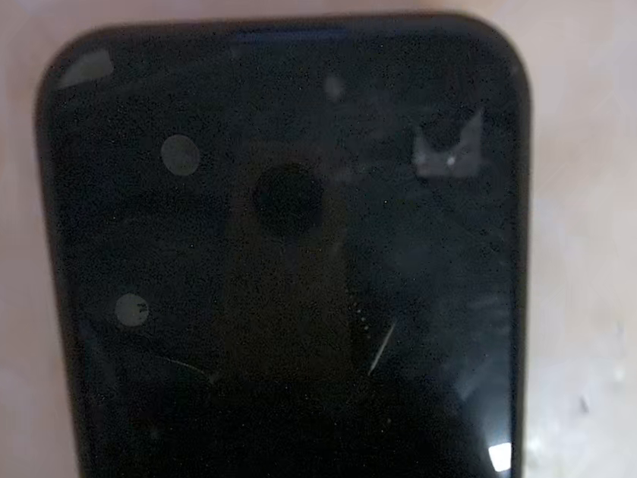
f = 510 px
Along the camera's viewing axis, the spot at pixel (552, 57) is 9.4 cm out.
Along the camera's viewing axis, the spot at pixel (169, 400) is 7.9 cm out.
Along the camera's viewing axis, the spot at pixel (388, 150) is 8.0 cm out.
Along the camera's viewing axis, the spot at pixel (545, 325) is 9.7 cm out.
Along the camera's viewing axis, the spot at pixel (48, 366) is 9.2 cm out.
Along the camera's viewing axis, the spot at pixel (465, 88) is 8.0 cm out.
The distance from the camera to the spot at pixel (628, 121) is 9.5 cm.
